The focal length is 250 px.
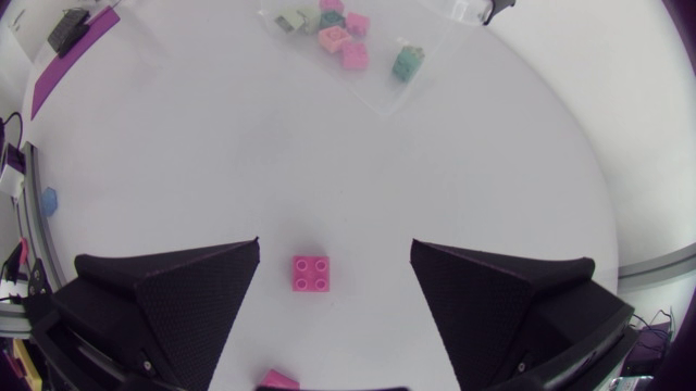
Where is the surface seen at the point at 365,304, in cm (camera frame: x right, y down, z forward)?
(2.6, 11.4, 21.1)

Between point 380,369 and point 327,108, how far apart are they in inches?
11.27

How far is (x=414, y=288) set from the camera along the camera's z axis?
221 mm

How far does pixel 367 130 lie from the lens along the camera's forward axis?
269 mm

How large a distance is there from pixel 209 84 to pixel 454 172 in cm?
32.0

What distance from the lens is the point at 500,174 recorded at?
277mm

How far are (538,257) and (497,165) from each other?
5.76 inches

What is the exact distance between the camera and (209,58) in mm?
281

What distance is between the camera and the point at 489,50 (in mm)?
375

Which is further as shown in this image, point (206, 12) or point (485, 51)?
point (485, 51)

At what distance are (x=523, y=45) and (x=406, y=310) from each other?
1.919 feet

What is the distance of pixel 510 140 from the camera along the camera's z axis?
0.300m

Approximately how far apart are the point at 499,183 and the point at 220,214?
1.081 ft

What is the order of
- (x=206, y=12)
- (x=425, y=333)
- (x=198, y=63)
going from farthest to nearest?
(x=206, y=12)
(x=198, y=63)
(x=425, y=333)

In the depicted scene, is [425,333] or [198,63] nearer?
[425,333]

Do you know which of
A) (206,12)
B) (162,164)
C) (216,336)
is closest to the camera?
(216,336)

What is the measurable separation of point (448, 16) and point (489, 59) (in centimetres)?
36.3

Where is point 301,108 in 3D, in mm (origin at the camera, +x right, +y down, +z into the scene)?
(-41, -85, 269)

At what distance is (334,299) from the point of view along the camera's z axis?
8.24 inches

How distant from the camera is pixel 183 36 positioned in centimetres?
29.3

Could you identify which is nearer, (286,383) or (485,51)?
(286,383)

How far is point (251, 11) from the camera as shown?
32.4 cm

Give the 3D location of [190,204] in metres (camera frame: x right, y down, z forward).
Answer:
(-0.149, 0.022, 0.219)
